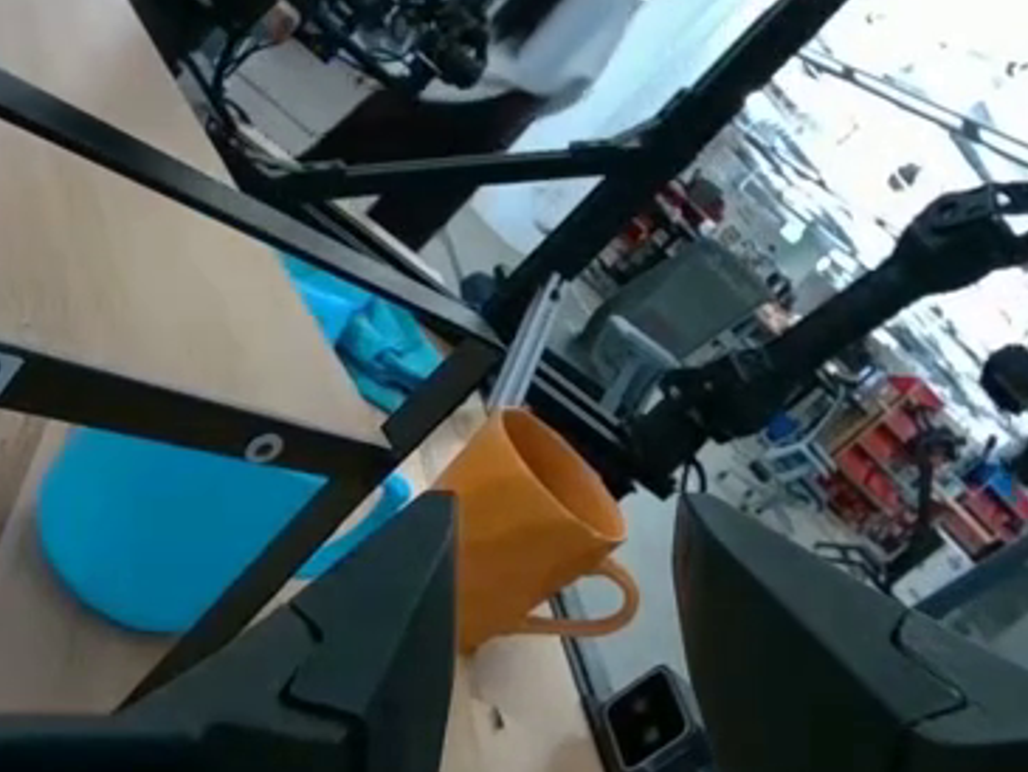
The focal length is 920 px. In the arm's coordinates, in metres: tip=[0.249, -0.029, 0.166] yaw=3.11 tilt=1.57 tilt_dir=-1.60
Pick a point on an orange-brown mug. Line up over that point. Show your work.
Orange-brown mug: pixel (539, 522)
Going straight down, the gripper lands at: (352, 753)
Gap right in the image ≈ 0.106 m
Gap up in the image ≈ 0.279 m
Image right, in the arm's axes = (cos(yaw), sin(yaw)) = (cos(3.11), sin(3.11)) = (-1.000, 0.032)
Image up, in the arm's axes = (-sin(yaw), cos(yaw)) = (-0.032, -1.000)
Move = gap right × image right + gap up × image up = 0.106 × (-1.000, 0.032) + 0.279 × (-0.032, -1.000) = (-0.115, -0.276) m
New position = tip + move = (0.249, -0.029) + (-0.115, -0.276) = (0.134, -0.305) m
Length of the move = √((-0.115)² + (-0.276)²) = 0.299 m
Lined up before moving (within 0.02 m)? 0.299 ≥ 0.02, so no
